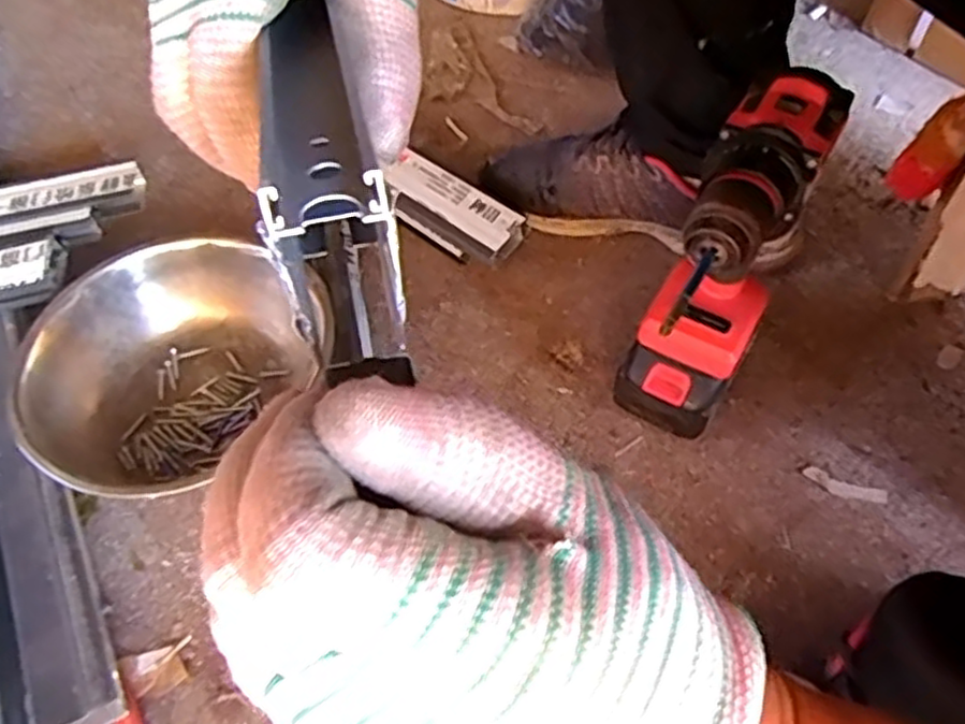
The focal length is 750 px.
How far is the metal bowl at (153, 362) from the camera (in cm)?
58.1
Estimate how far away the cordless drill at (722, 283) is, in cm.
48.1
